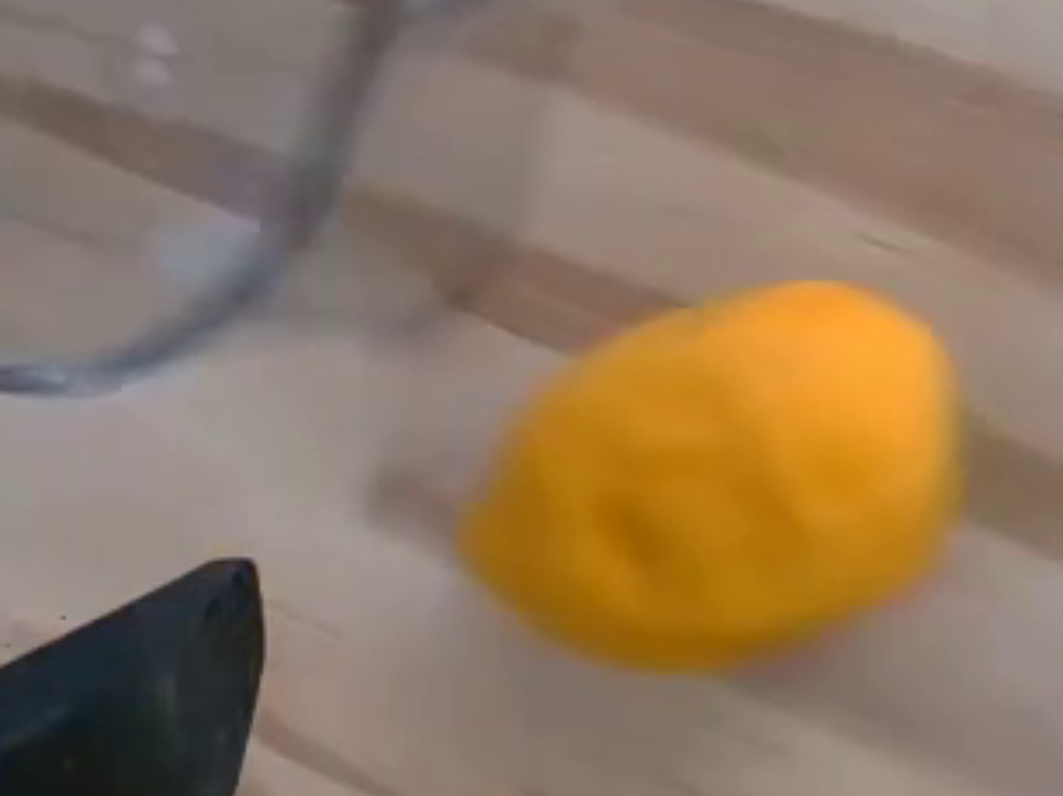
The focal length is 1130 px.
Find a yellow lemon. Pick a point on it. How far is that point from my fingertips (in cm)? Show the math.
Where the fingertips would meet: pixel (694, 608), depth ≈ 10.9 cm
Yellow lemon: pixel (715, 503), depth ≈ 15.5 cm
Ahead = object depth - fingertip depth = 15.5 - 10.9 = 4.6 cm
Right of the fingertips ≈ 0.7 cm
Down from the fingertips ≈ -0.7 cm
Straight-line distance = √(ahead² + right² + down²) = √(4.6² + 0.7² + (-0.7)²) = 4.7 cm
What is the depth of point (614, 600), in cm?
16.3
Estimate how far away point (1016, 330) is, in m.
0.198
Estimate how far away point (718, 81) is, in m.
0.205
